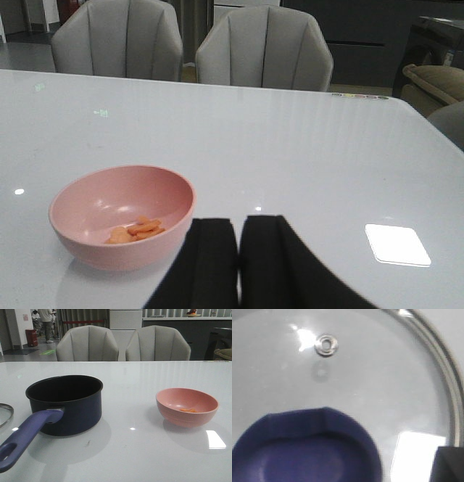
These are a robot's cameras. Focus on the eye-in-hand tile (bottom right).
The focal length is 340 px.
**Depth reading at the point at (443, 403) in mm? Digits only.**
195

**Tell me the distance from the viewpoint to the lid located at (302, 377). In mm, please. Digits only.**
183

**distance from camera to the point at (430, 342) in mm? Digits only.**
187

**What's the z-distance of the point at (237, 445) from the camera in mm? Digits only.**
129

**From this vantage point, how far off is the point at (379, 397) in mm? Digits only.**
190

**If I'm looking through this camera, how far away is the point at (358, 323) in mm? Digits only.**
181

